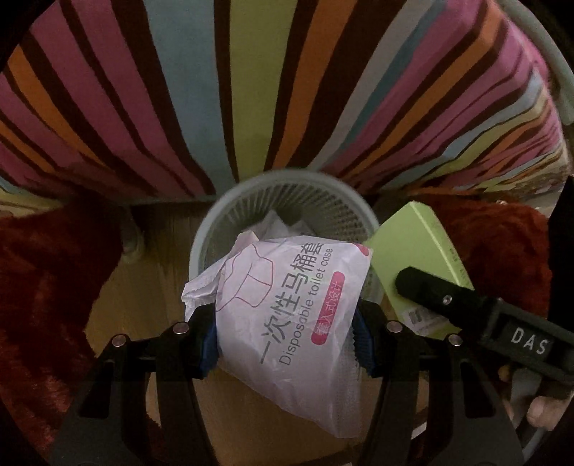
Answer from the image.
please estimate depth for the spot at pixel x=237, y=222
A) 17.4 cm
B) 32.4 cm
B)
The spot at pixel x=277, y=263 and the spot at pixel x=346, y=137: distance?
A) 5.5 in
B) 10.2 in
A)
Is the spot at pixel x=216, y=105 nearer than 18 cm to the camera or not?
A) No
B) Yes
B)
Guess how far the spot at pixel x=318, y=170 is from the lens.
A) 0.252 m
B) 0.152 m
A)
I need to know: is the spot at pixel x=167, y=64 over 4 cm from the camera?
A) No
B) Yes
B)
